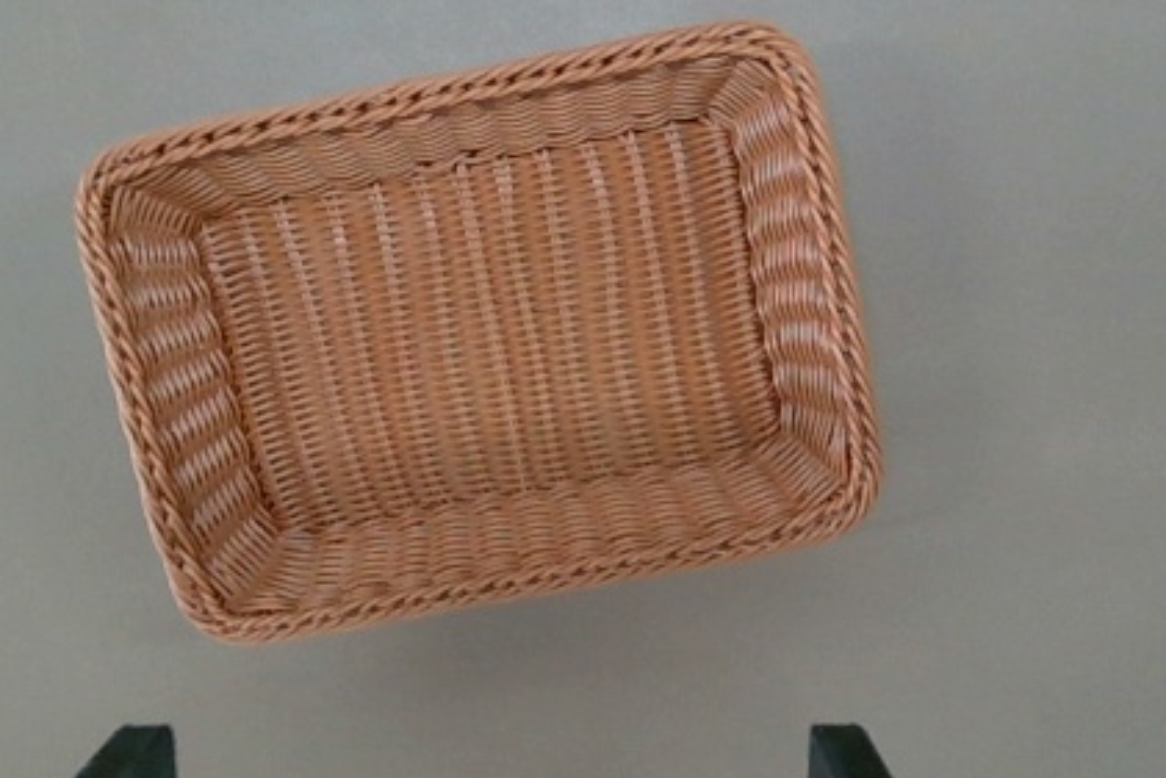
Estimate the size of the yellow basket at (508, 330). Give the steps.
Actual span ≈ 33.5 cm
Edge pixels: (119, 406), (851, 266)
Apparent span = √((851 − 119)² + (406 − 266)²) = 745 px
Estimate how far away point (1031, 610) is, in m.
0.567
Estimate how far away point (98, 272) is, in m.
0.474
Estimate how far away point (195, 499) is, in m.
0.508
